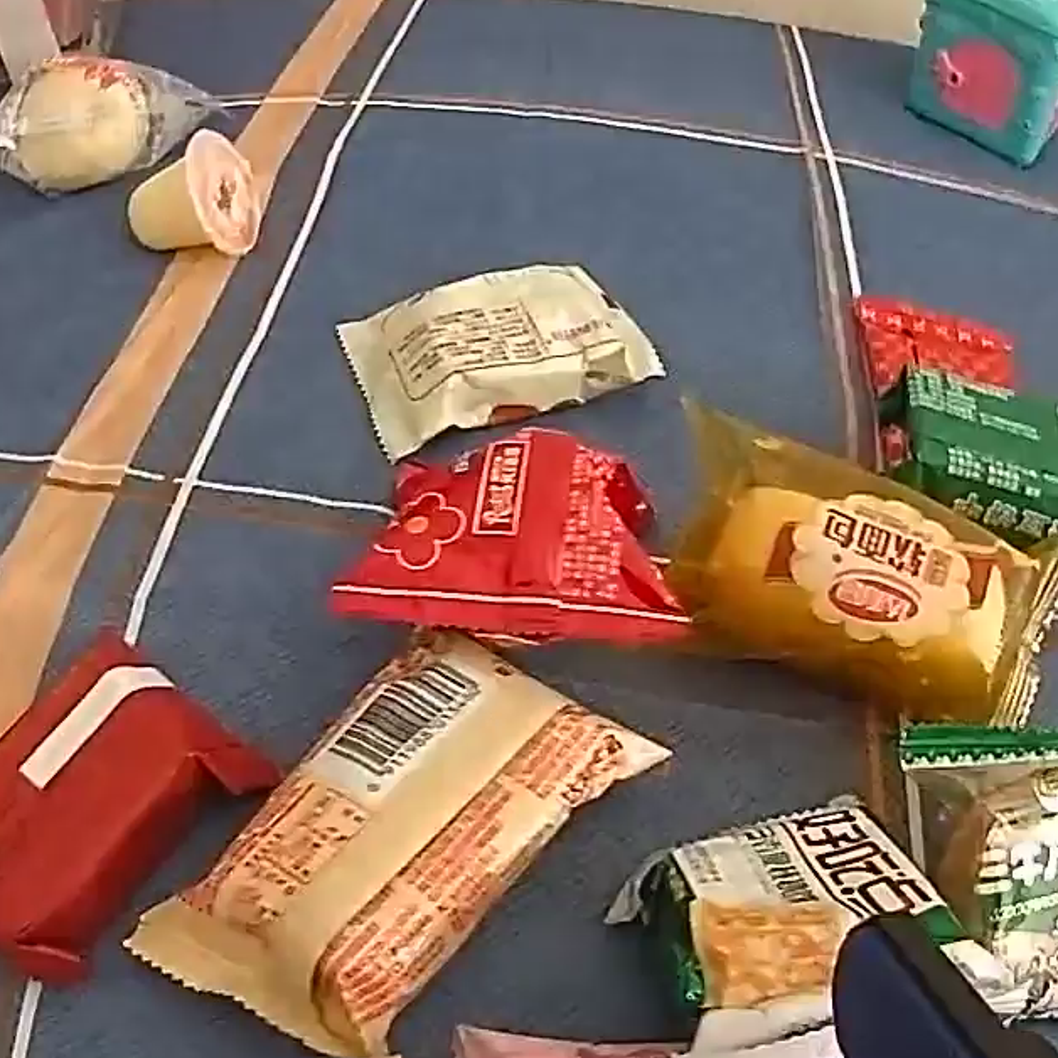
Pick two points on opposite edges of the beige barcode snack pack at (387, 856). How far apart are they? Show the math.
True span ≈ 8.9 cm
Edges: (258, 1014), (533, 680)
Apparent span = √((533 - 258)² + (1014 - 680)²) = 433 px
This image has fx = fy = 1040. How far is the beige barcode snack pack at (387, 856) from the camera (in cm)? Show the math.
Distance = focal length × true span / apparent span = 1040 × 8.9 / 433 = 21.4 cm
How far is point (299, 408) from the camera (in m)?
0.307
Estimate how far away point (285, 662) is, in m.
0.258
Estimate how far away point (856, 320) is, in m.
0.321
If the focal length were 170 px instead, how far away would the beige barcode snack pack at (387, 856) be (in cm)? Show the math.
Distance = focal length × true span / apparent span = 170 × 8.9 / 433 = 3.5 cm
